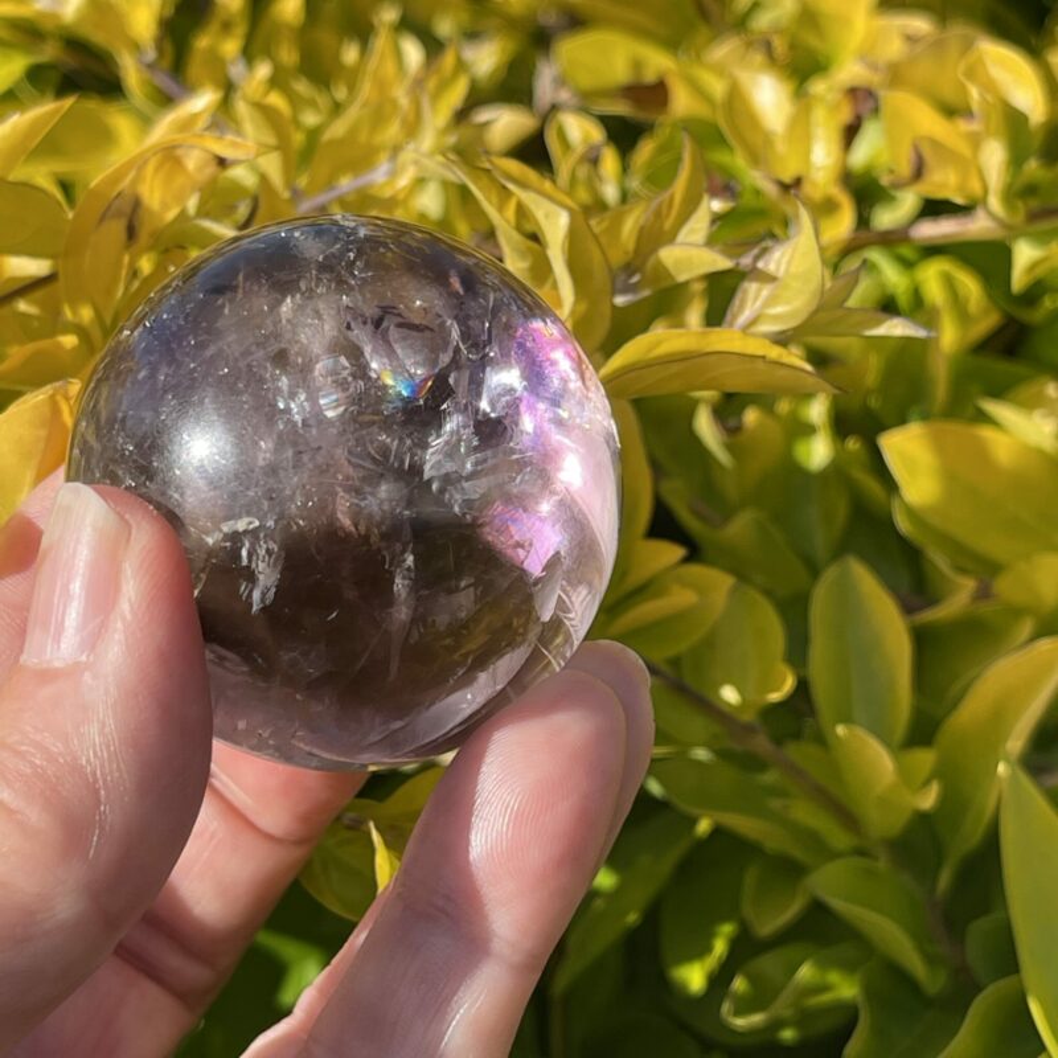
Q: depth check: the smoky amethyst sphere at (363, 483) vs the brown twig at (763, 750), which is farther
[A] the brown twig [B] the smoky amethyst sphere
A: [A]
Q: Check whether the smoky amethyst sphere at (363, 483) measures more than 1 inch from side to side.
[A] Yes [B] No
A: [A]
